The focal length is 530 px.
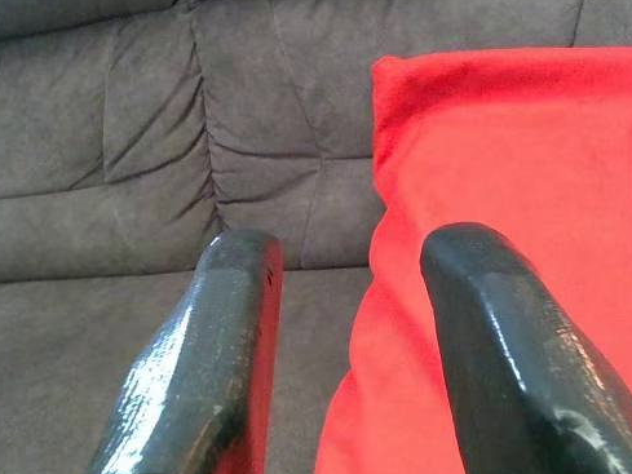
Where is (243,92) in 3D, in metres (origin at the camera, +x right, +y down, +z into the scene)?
(-0.079, -0.159, 0.567)

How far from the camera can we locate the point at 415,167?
456 millimetres

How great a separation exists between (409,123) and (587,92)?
0.155 metres

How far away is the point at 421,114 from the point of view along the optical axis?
494 millimetres

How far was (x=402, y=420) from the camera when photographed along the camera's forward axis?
30.3 centimetres

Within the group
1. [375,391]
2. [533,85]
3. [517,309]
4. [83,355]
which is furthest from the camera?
[83,355]

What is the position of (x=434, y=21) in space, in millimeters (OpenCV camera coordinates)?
(114, -206, 490)

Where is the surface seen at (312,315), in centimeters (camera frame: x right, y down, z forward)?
(-0.3, 8.0, 53.8)

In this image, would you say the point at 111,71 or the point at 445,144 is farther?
the point at 111,71

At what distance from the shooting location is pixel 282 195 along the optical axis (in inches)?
23.39

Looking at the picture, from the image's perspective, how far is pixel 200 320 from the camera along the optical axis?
0.067 metres

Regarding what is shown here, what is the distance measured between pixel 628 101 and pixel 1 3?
2.124 ft

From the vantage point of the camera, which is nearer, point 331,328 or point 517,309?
point 517,309

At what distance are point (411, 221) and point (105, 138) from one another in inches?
15.79

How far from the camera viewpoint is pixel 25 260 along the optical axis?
68.8 centimetres

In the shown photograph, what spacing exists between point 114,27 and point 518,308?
2.067ft

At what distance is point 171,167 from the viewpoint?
0.626 meters

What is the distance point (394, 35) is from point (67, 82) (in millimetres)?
383

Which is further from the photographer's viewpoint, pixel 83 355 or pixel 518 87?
pixel 83 355

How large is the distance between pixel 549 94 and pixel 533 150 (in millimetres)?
67

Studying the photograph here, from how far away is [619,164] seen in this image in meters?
0.389

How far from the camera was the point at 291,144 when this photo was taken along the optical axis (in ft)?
1.867

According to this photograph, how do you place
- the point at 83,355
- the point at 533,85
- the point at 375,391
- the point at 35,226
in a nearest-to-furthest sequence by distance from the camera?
the point at 375,391 < the point at 533,85 < the point at 83,355 < the point at 35,226
